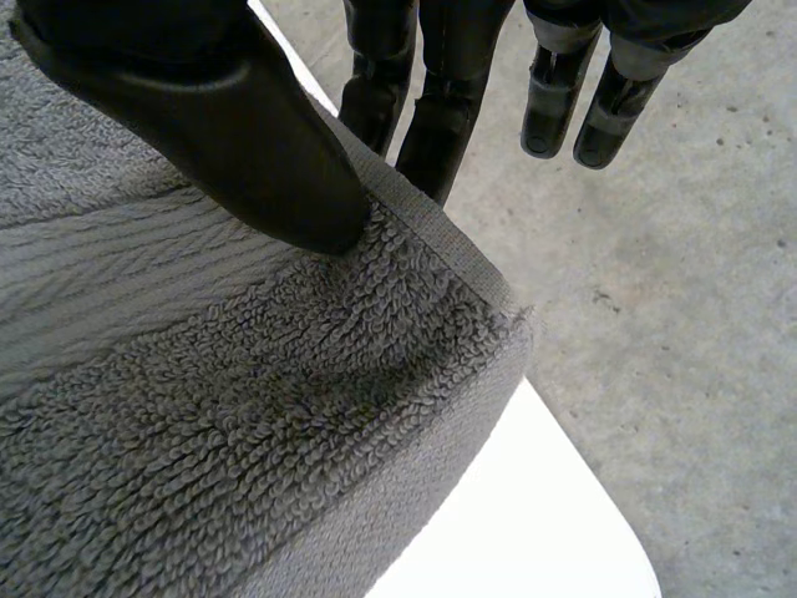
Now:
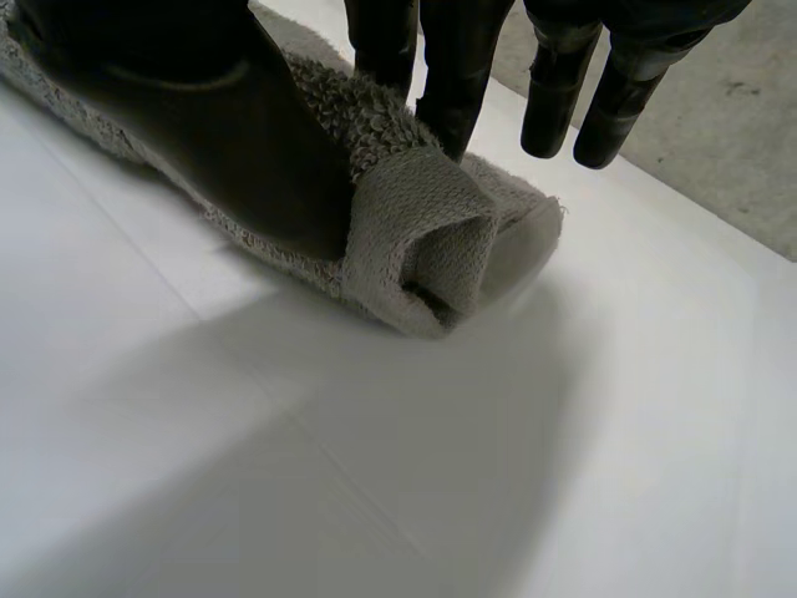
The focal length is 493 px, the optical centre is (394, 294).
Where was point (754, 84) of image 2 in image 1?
[617, 301]
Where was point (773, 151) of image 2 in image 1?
[614, 371]
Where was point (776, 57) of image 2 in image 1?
[641, 287]
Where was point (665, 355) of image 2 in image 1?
out of view
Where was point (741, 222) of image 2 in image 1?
[568, 424]
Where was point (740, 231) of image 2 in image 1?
[565, 433]
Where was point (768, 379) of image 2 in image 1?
out of view
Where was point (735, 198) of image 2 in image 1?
[570, 400]
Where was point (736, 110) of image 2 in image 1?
[596, 318]
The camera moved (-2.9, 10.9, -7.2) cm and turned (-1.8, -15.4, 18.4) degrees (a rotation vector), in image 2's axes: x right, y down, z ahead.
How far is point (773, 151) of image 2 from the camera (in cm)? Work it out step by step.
In image 1: (614, 371)
Lens distortion: small
Without the rotation = (614, 371) rotated by (1.8, 15.4, -18.4) degrees = (811, 258)
Disparity in y = 258 − 151 = 107 px
Pixels from centre = 258 − 294 = -36 px
Depth = (focal length × move down − pixels from centre × move ahead) ÷ disparity = (493 × 10.9 − (-36) × (-7.2)) ÷ 107 = (5373.7 − 259.2) ÷ 107 = 5114.5 ÷ 107 = 47.8 cm
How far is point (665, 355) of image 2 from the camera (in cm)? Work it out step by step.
In image 1: out of view, so can't triangulate
Estimated depth ≈ 31.7 cm
